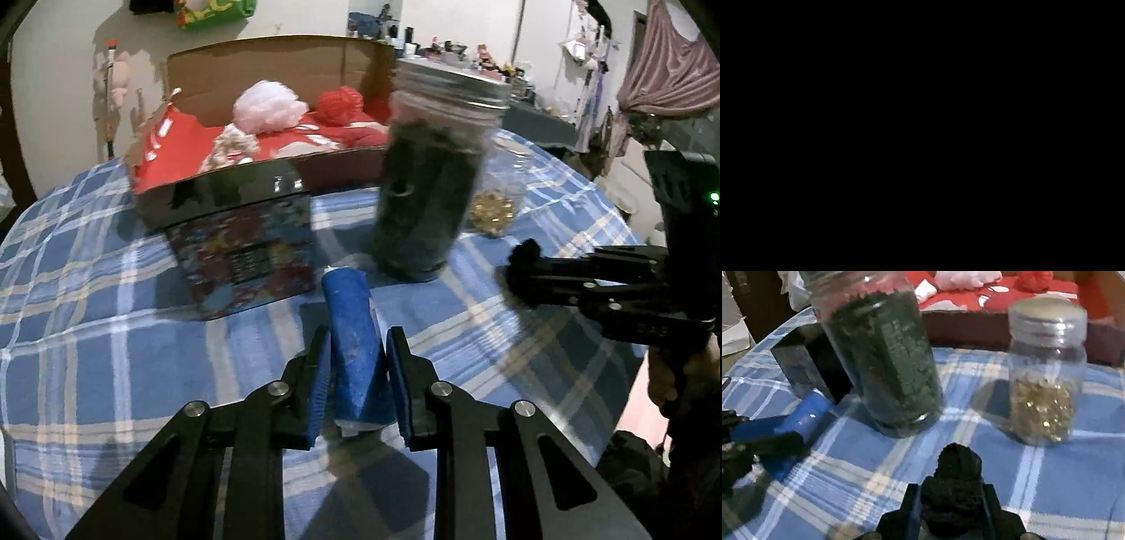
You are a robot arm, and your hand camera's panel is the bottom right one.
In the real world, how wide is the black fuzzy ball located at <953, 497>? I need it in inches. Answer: Close to 1.1 in.
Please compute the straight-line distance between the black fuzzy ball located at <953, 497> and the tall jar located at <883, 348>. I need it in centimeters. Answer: Close to 8.2 cm.
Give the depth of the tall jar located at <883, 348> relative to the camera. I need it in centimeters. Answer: About 12.4 cm.
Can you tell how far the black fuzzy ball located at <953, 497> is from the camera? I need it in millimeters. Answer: 108 mm.
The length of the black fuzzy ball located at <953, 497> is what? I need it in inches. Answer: 1.9 in.
